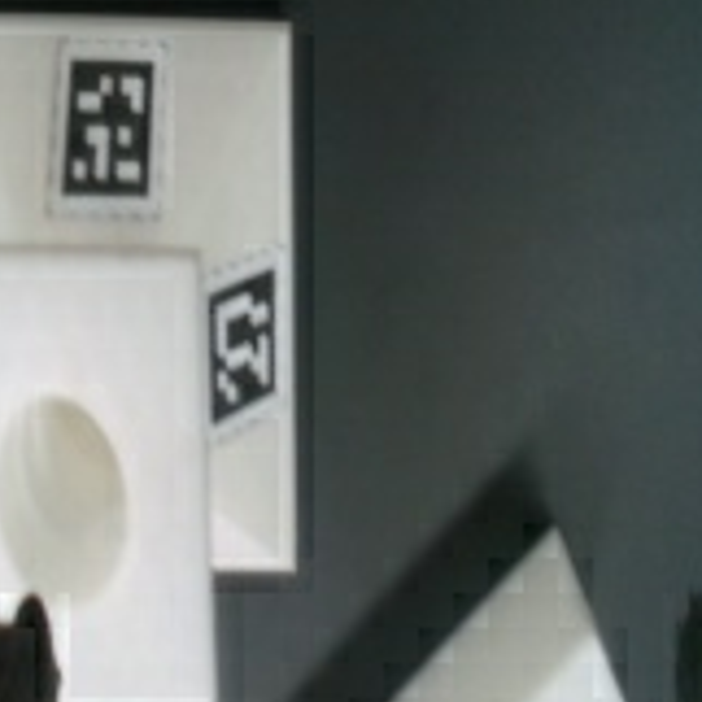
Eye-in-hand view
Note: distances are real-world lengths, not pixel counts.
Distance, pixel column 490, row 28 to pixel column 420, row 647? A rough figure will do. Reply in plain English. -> The Euclidean distance from pixel column 490, row 28 to pixel column 420, row 647 measures 11 cm.
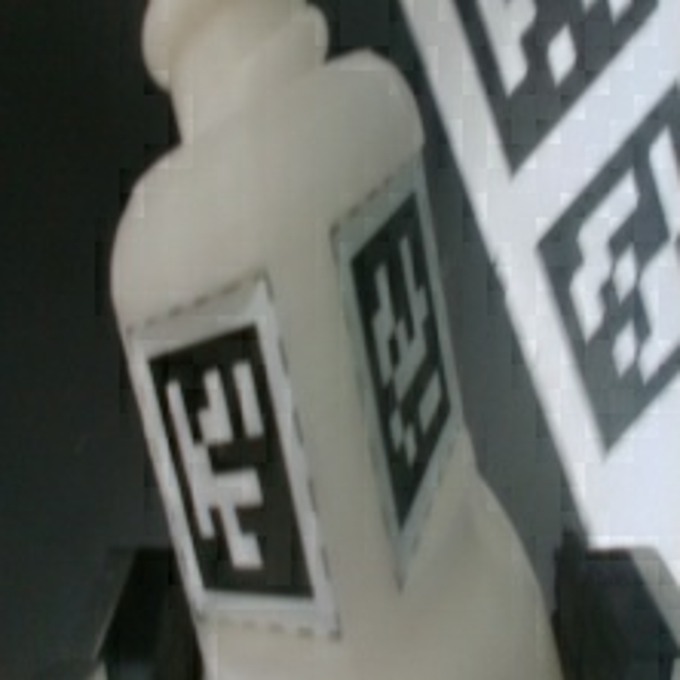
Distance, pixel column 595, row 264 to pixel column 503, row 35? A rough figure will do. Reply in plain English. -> The Euclidean distance from pixel column 595, row 264 to pixel column 503, row 35 measures 5 cm.
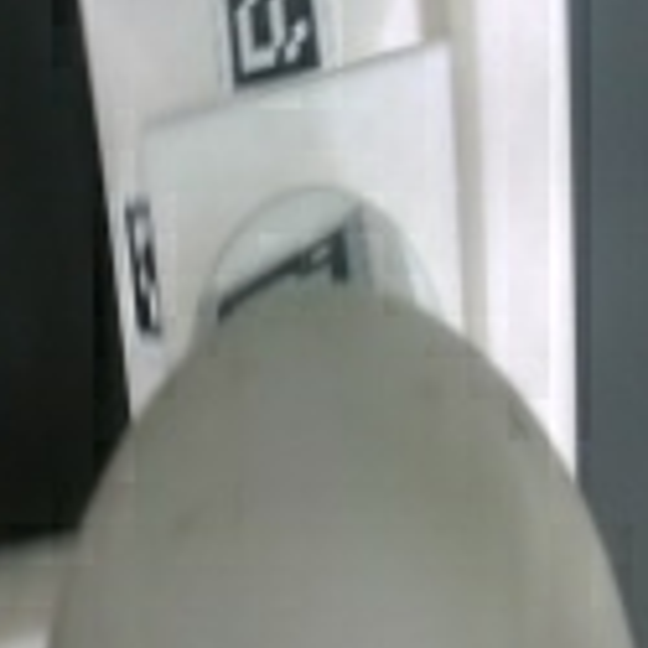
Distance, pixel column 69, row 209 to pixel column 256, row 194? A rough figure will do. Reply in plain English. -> The Euclidean distance from pixel column 69, row 209 to pixel column 256, row 194 measures 7 cm.
